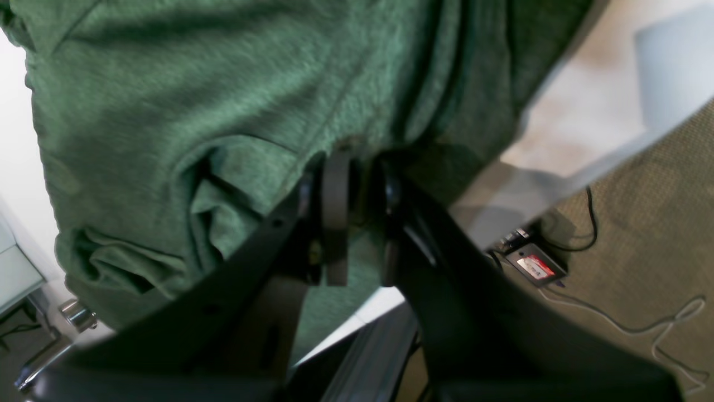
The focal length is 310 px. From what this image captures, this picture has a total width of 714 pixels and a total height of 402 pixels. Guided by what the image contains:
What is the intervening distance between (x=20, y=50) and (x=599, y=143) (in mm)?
385

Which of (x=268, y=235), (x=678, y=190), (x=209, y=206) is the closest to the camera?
(x=268, y=235)

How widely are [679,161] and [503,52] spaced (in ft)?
3.13

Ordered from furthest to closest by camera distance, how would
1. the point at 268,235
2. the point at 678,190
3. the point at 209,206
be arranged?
1. the point at 678,190
2. the point at 209,206
3. the point at 268,235

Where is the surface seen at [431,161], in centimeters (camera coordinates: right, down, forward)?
(2.9, -1.6, 12.1)

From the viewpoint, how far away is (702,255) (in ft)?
2.52

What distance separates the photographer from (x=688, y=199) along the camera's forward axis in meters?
0.74

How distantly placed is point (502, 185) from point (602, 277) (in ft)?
3.46

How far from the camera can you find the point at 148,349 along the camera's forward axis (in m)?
0.05

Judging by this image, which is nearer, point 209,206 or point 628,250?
point 209,206

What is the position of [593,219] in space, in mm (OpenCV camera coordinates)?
(664, 51, 854)

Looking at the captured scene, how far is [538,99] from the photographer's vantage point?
0.11 metres

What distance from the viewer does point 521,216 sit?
13.2cm

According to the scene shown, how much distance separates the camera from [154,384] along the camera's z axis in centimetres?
3.8

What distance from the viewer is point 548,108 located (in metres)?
0.11

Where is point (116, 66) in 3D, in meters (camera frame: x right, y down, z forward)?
(-0.137, -0.076, 0.172)

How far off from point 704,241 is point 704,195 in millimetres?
128

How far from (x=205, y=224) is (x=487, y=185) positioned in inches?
6.70

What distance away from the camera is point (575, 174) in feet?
0.38

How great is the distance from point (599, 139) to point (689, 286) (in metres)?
1.10

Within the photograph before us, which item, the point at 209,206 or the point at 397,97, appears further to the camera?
the point at 209,206

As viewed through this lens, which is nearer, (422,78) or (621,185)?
(422,78)

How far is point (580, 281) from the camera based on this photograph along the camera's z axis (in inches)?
36.98
